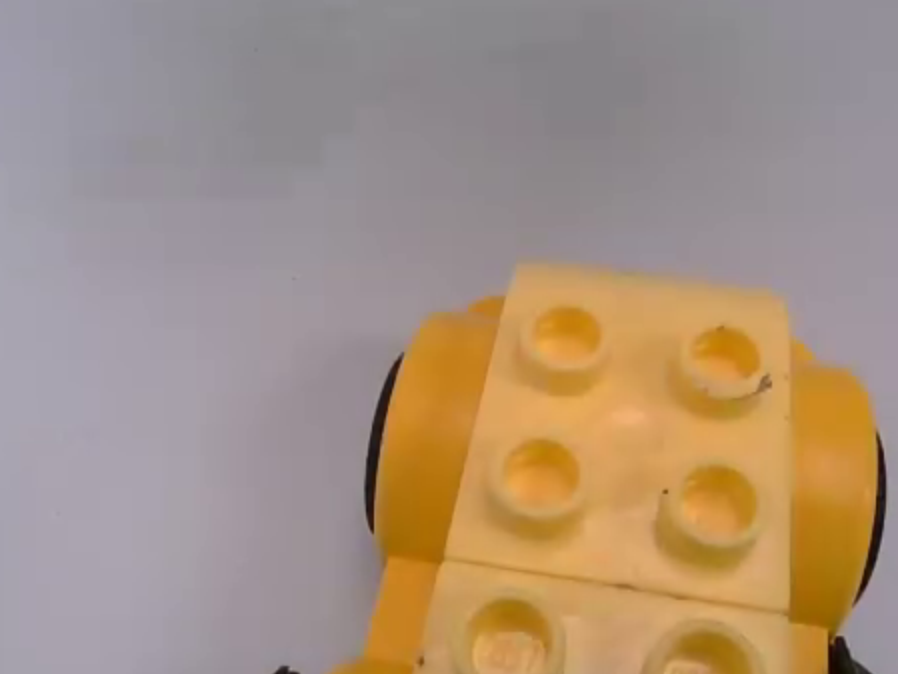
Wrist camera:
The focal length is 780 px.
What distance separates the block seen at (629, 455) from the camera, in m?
0.075

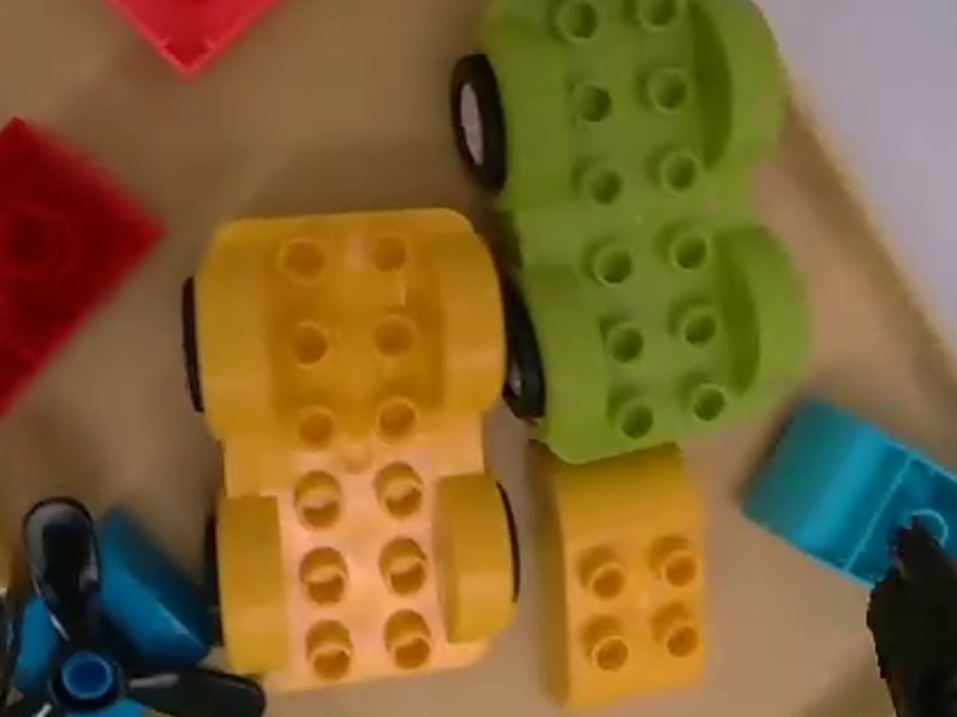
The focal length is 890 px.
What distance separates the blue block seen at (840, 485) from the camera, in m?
0.199

